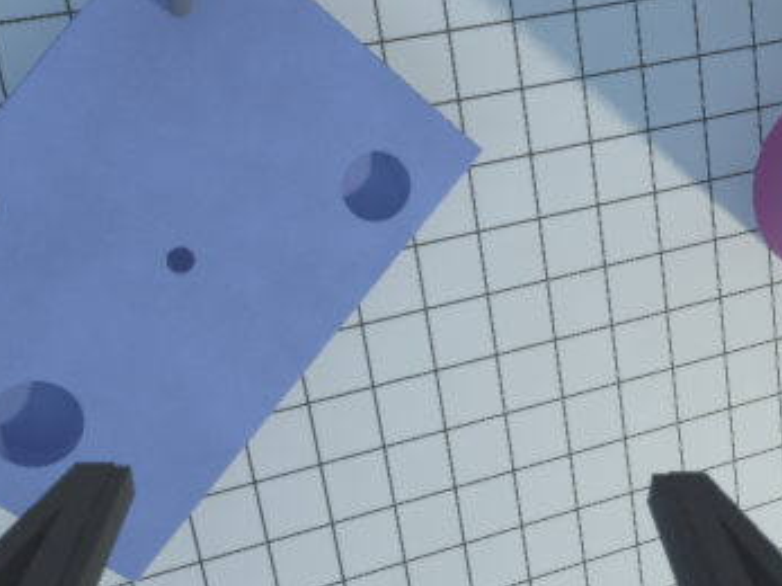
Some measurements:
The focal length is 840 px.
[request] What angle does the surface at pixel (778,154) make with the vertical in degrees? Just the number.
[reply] 0
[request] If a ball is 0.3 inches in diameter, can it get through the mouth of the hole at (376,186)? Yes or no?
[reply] Yes
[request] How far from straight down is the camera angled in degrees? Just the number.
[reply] 20
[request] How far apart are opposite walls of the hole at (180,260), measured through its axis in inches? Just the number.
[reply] 0.2
